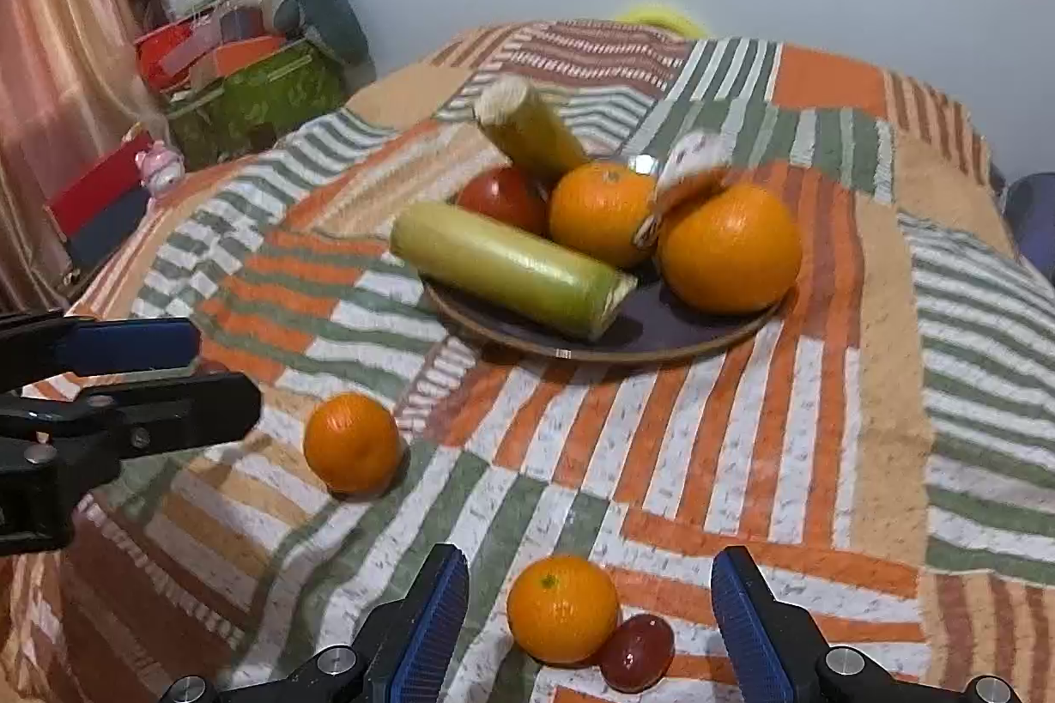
Question: Sweeping upward from the bottom border of the picture, would the small orange near (560, 603) be reached before the red fruit near (508, 196)? Return JSON.
Answer: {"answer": "yes"}

Question: In top-left-origin pixel coordinates, would checking whether the y of the small orange near (560, 603) exceeds the y of the red fruit near (508, 196) return true? Return JSON.
Answer: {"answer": "yes"}

